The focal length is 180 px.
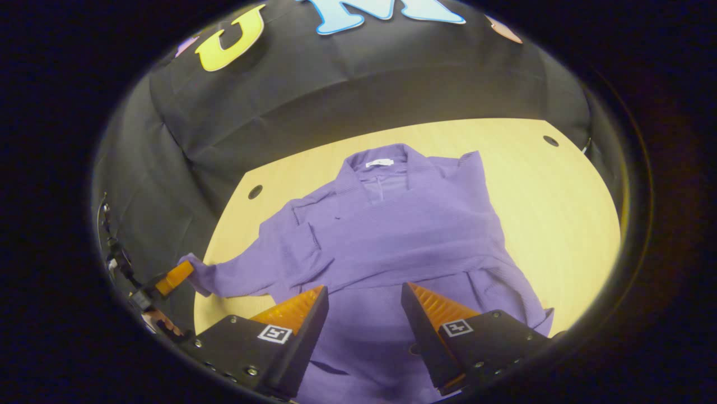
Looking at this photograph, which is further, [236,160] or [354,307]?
[236,160]

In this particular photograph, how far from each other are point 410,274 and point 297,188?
33.4 centimetres

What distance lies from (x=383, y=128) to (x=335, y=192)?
0.282m

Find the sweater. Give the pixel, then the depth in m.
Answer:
[392, 224], 0.248 m

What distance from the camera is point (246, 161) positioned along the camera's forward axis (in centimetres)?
58.2

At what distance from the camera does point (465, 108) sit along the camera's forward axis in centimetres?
37.2

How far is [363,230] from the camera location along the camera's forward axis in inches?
10.21

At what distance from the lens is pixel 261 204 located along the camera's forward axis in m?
0.422

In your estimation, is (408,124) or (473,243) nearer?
(473,243)

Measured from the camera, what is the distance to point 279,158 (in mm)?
570

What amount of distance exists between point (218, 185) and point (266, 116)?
1.775ft

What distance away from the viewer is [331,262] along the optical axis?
9.59 inches

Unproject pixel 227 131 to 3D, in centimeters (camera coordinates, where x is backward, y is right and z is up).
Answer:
(-45.6, -47.3, 30.5)

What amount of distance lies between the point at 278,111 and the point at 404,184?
1.407ft

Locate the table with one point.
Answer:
(560,191)

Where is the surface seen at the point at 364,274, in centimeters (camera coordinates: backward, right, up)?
(-20.7, 0.6, -9.4)

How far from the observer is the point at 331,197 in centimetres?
33.7

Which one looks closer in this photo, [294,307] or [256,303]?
[294,307]

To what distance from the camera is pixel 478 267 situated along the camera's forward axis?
167 millimetres
